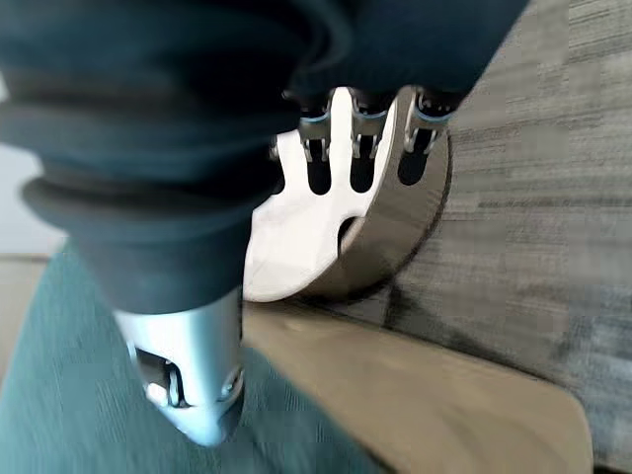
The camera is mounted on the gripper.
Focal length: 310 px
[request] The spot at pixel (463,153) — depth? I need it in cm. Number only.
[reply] 59.9
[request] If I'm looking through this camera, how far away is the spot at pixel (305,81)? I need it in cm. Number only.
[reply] 7.1
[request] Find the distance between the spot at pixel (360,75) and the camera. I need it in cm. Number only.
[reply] 7.4
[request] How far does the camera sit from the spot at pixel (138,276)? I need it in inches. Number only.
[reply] 2.3
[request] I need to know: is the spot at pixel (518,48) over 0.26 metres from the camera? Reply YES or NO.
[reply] YES
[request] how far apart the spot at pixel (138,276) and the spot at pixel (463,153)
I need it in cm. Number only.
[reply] 66.9
